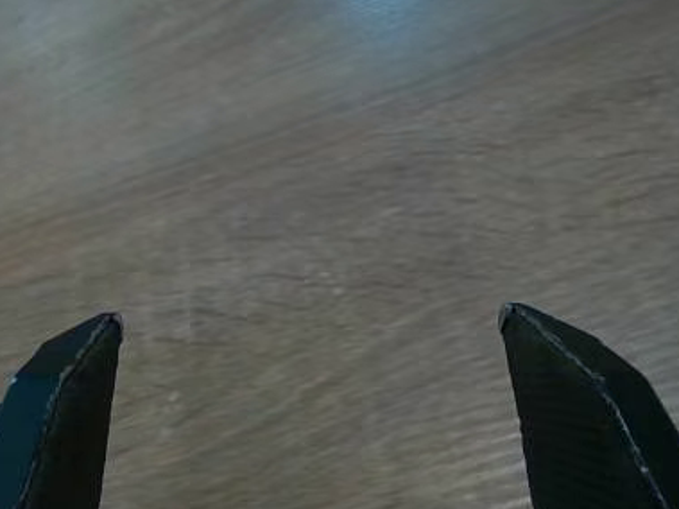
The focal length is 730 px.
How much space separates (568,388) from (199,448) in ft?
0.40

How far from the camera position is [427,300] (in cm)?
19.6

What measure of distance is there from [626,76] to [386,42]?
0.08 m

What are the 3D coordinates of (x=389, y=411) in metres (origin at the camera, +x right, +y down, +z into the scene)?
(0.012, 0.038, 0.181)

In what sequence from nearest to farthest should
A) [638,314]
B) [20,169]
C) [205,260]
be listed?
[638,314] < [205,260] < [20,169]

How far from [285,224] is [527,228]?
71 millimetres

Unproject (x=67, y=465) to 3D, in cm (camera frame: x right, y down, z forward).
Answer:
(-3.1, 2.4, 8.1)

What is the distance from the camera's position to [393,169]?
22.5 centimetres

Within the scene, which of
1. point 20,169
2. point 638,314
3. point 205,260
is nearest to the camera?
point 638,314

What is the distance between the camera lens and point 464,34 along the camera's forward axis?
250 mm

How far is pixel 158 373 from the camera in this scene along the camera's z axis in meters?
0.21

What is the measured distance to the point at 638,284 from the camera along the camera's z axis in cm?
18.3

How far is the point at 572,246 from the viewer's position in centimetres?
19.3

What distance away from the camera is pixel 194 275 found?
0.23 metres

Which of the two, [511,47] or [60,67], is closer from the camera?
[511,47]

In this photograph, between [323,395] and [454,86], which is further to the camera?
[454,86]

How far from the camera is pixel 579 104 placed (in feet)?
0.72

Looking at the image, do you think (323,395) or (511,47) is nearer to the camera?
(323,395)

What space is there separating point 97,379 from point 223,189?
5.97 inches

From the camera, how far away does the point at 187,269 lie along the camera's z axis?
226 millimetres

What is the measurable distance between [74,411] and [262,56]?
0.21 meters

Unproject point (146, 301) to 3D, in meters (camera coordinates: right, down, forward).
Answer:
(-0.061, 0.015, 0.224)
